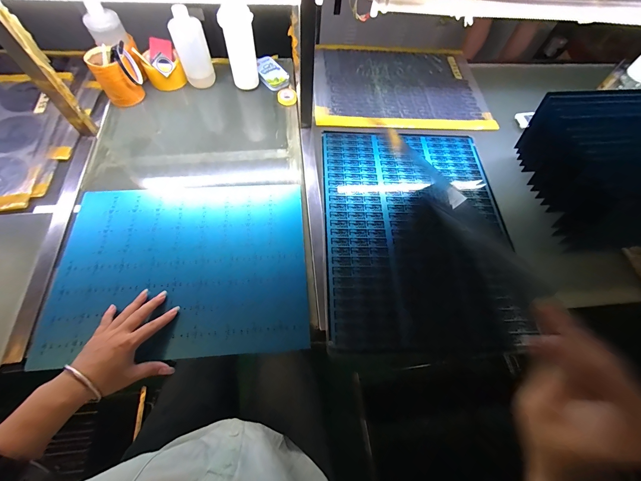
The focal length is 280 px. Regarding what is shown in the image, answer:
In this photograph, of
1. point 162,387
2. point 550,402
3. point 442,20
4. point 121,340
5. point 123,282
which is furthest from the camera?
point 442,20

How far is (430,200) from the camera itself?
632mm

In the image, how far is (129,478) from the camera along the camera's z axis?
23.3 cm

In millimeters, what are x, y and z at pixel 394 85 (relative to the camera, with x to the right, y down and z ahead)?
(211, -444, 811)

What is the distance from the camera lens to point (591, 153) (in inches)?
21.46

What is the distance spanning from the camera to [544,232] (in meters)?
0.596

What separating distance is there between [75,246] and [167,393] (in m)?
0.324

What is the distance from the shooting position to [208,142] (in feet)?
2.480

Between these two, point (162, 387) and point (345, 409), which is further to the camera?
point (345, 409)

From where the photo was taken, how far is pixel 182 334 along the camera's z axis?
0.468m

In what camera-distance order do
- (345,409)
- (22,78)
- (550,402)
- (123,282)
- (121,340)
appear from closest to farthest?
(550,402) → (121,340) → (123,282) → (22,78) → (345,409)

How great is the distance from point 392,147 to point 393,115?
4.80 inches

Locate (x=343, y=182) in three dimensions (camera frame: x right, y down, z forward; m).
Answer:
(0.052, -0.131, 0.634)

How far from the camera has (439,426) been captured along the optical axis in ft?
2.641

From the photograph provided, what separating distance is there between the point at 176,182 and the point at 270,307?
1.112 feet

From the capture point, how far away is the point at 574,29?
142.7cm

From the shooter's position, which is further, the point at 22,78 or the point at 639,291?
the point at 22,78

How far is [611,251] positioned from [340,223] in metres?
0.570

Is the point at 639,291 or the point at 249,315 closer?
the point at 249,315

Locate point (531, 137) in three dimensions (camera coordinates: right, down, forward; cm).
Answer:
(47.3, -22.9, 63.3)

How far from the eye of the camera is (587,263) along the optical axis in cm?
58.8

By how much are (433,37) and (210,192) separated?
1557 millimetres

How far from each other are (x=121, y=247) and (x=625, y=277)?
3.233 feet
